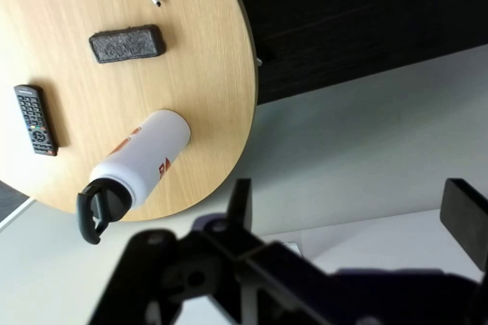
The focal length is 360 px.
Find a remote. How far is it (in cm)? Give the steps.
Location: (37, 119)
Edges: (27, 85), (45, 155)
Apparent size = √((45 − 27)² + (155 − 85)²) = 72 px
Real size ≈ 15.7 cm
Depth = focal length × real size ÷ apparent size = 360 × 15.7 ÷ 72 = 78.5 cm
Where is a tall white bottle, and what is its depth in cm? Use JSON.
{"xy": [148, 151], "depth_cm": 60.6}
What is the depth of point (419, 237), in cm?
58.9
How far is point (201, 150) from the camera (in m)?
0.740
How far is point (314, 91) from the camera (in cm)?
135.5
